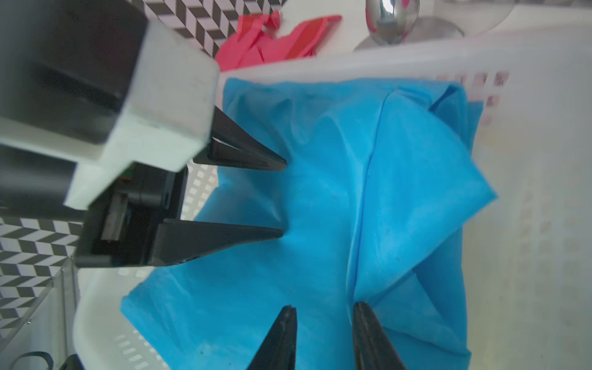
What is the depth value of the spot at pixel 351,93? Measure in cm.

15.2 cm

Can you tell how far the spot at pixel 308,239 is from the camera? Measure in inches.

5.8 in

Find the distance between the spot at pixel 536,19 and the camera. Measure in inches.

8.3 in

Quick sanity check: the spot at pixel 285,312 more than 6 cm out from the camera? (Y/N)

Y

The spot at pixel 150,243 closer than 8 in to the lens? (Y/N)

Y

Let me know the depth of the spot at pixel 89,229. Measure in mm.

99 mm

